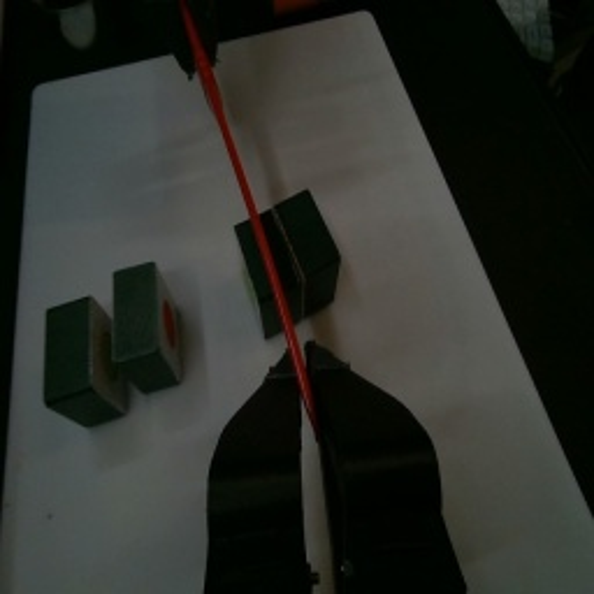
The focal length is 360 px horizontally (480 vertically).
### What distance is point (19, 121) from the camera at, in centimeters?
Roughly 25.8 cm.

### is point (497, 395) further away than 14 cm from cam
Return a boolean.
True

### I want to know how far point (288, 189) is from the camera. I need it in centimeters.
Roughly 23.6 cm.

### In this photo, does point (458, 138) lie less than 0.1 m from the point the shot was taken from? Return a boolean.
False

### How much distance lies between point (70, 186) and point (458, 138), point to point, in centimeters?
Roughly 26.7 cm.

